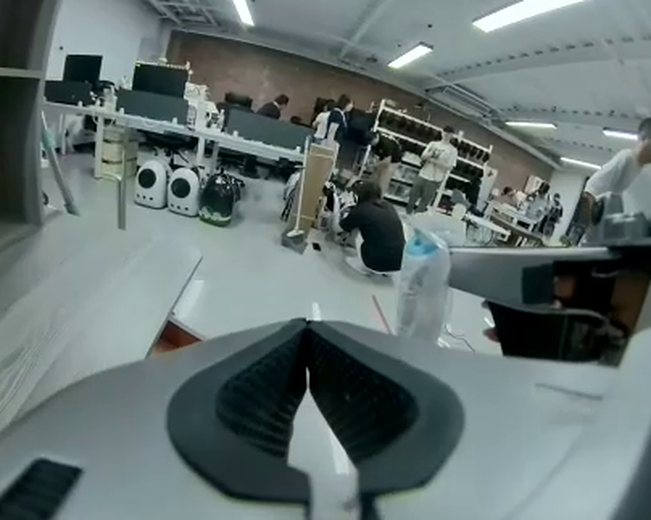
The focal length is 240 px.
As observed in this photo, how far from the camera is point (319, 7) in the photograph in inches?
92.94

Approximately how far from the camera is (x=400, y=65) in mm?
3096

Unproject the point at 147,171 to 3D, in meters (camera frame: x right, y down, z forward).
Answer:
(-1.580, -0.724, 1.732)

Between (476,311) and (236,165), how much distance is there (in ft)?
12.53

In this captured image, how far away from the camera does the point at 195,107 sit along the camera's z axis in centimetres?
184.7

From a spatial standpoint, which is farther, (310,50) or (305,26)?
(310,50)

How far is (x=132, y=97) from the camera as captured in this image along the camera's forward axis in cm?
161.0

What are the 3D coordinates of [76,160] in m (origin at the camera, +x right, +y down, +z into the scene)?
(-3.321, -1.147, 2.112)

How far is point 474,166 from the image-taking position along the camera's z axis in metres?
4.62

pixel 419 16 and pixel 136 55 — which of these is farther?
pixel 136 55

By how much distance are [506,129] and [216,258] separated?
6325 millimetres

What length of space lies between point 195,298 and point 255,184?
256.6cm

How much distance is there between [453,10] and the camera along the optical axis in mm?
1765

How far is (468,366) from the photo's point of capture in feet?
0.24

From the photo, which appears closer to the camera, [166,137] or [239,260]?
[239,260]

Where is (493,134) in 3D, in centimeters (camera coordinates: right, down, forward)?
(386.8, -258.3, 449.0)

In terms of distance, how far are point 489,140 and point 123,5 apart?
7614 millimetres

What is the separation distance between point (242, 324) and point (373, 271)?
43.73 inches

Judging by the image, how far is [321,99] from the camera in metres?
4.05

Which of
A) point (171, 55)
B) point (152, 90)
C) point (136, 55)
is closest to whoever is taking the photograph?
point (152, 90)

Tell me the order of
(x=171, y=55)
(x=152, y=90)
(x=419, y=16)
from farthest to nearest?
(x=171, y=55) → (x=419, y=16) → (x=152, y=90)

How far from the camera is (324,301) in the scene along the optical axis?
1.66 m

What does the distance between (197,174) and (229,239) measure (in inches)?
26.51
